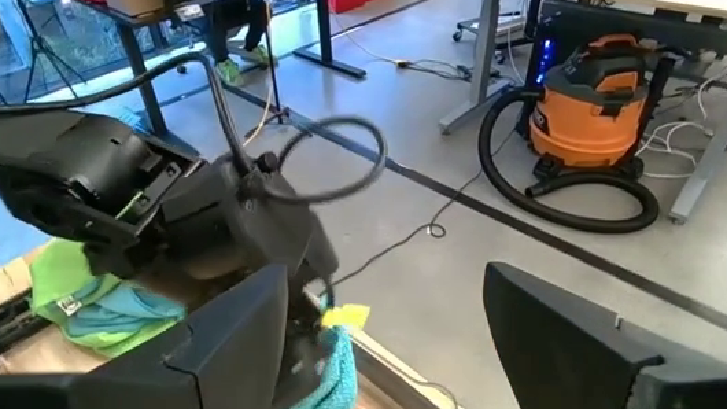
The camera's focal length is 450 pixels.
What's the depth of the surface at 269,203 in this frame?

Approx. 27 cm

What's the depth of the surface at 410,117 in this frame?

Approx. 282 cm

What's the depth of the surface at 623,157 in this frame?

Approx. 222 cm

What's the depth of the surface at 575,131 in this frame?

Approx. 213 cm

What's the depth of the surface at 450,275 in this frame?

Approx. 181 cm

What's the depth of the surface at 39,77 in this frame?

Approx. 301 cm

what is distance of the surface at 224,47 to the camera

Approx. 297 cm

